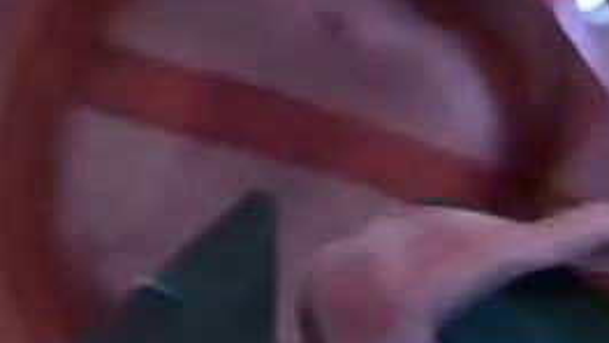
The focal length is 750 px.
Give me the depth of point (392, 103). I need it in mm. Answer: Maybe 192 millimeters.
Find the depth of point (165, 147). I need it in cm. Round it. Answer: Depth: 18 centimeters.
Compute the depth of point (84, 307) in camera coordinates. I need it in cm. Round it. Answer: Somewhere near 18 centimeters.
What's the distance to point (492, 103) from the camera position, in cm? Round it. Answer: It's 20 centimeters away.
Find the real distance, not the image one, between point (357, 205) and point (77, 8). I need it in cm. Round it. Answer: That's roughly 8 centimeters.
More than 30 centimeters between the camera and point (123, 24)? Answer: no
